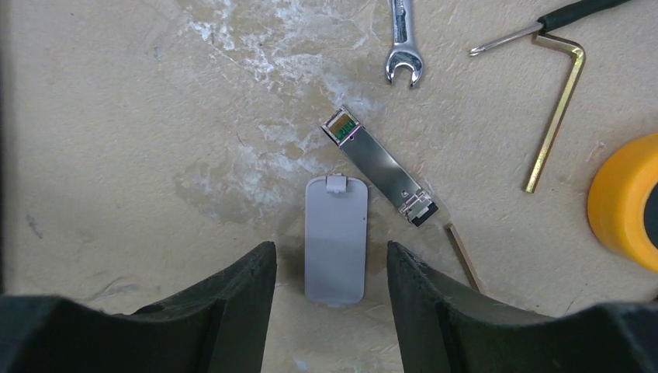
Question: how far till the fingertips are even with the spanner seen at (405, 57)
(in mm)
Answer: 47 millimeters

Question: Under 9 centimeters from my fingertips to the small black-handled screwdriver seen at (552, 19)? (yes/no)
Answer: no

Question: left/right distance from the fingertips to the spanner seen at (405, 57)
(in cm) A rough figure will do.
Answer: right: 3 centimeters

